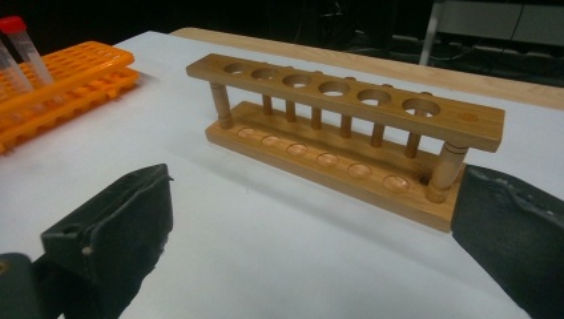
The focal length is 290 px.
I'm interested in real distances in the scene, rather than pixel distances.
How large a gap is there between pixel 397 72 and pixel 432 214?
298 mm

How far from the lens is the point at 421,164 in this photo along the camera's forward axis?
244mm

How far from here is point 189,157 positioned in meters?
0.297

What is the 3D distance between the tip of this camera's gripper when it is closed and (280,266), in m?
0.113

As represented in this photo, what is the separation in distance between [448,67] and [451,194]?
177.2 cm

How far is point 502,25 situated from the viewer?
1.335 meters

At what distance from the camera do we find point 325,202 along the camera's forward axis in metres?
0.239

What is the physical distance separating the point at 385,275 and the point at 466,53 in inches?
79.75

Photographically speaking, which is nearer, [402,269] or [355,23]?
[402,269]

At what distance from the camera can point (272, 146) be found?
27.7 centimetres

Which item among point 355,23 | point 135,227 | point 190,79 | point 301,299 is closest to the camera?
point 135,227

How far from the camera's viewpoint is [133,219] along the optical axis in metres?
0.068

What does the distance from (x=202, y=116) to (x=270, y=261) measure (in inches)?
8.42

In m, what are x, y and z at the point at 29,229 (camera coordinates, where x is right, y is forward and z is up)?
(-0.214, 0.244, -0.060)

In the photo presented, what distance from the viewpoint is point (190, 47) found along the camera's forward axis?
1.753ft

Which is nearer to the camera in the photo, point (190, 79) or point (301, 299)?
point (301, 299)

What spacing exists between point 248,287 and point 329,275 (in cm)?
5.5

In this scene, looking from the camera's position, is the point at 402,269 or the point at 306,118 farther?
the point at 306,118

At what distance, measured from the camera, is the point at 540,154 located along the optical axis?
25.9 centimetres

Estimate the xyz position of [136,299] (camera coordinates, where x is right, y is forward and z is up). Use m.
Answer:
(-0.097, 0.191, -0.094)

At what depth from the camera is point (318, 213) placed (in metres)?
0.232

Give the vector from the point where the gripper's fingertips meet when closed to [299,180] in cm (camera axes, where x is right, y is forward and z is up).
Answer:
(0.8, 14.9, -1.2)

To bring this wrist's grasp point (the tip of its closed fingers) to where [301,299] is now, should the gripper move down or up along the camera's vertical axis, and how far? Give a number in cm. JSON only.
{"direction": "down", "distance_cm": 8.3}

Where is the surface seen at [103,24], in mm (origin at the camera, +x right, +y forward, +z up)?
(-696, 1119, 526)

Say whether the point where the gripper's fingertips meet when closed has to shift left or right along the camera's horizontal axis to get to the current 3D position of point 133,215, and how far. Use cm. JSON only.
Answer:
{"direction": "left", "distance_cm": 4.4}

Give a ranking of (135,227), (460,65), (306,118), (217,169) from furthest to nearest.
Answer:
1. (460,65)
2. (306,118)
3. (217,169)
4. (135,227)
